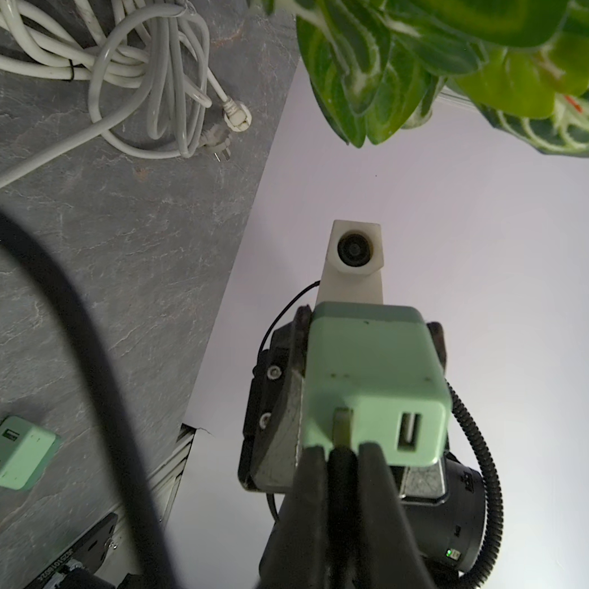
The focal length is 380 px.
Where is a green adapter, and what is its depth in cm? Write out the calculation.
Location: (376, 390)
Edges: (305, 379), (448, 389)
Size in the image = √((448 − 305)² + (389 − 379)²) = 143 px
Actual size ≈ 3.7 cm
Distance = focal length × actual size ÷ size in the image = 380 × 3.7 ÷ 143 = 9.8 cm
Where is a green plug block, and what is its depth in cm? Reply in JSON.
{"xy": [10, 463], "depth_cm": 27.9}
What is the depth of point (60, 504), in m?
0.394
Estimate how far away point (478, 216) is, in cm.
68.7
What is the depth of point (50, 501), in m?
0.375
